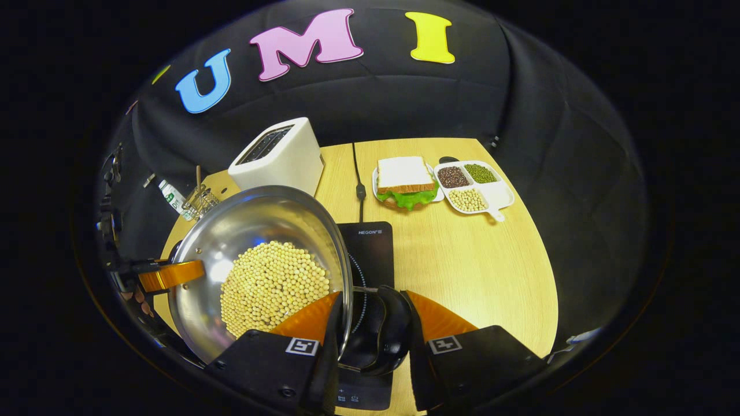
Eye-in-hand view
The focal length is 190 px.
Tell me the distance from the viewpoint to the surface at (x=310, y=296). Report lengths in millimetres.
169 mm

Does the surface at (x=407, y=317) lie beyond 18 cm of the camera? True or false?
false

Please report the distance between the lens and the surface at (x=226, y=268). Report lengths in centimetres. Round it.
20 cm

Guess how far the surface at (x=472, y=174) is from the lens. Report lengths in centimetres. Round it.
36 cm

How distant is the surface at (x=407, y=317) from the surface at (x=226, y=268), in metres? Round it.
0.25 m

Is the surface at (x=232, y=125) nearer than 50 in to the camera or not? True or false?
true

